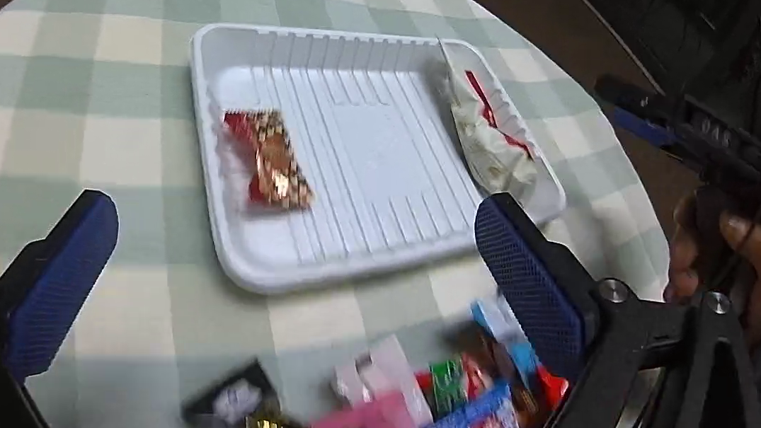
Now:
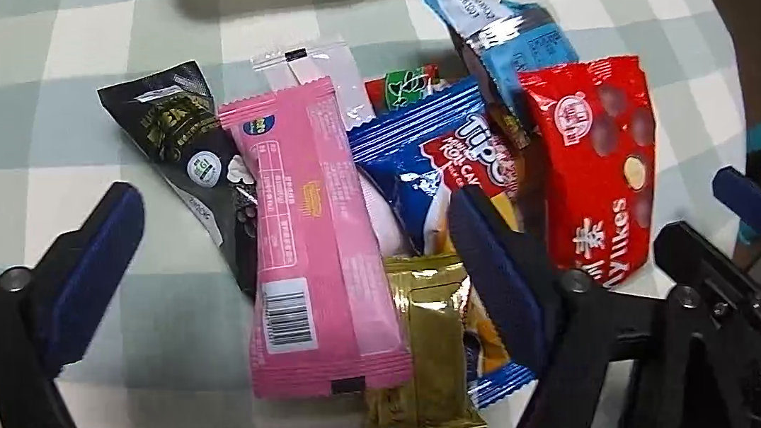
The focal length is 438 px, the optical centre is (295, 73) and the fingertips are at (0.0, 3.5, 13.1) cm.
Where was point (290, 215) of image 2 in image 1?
out of view
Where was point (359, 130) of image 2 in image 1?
out of view
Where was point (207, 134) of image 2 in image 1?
out of view
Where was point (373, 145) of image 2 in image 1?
out of view
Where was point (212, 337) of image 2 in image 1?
out of view
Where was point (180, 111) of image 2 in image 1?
[270, 423]
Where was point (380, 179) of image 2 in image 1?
out of view
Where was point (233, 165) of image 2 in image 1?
out of view
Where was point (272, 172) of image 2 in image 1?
out of view
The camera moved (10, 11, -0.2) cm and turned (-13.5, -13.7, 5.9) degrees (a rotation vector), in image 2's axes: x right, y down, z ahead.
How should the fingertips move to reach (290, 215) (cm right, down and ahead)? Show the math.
Same point in image 1: out of view, so can't triangulate
Estimated depth ≈ 14.3 cm
Right of the camera ≈ -0.1 cm
Down from the camera ≈ 4.8 cm
From the fingertips = (right, down, depth) - fingertips = (-0.1, 4.8, 14.3) - (0.0, 3.5, 13.1) = (-0.1, 1.3, 1.2) cm
If I closed now, would that point be between the fingertips? maybe
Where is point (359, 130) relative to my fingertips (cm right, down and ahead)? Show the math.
Same point in image 1: out of view, so can't triangulate
Estimated depth ≈ 18.1 cm
Right of the camera = (x - centre x) · depth / focal length = (359 - 295) · 18.1 / 438 = 2.6 cm
Down from the camera = (y - centre y) · depth / focal length = (130 - 73) · 18.1 / 438 = 2.4 cm
From the fingertips = (right, down, depth) - fingertips = (2.6, 2.4, 18.1) - (0.0, 3.5, 13.1) = (2.6, -1.1, 5.0) cm
If I closed now, would that point be between the fingertips? no
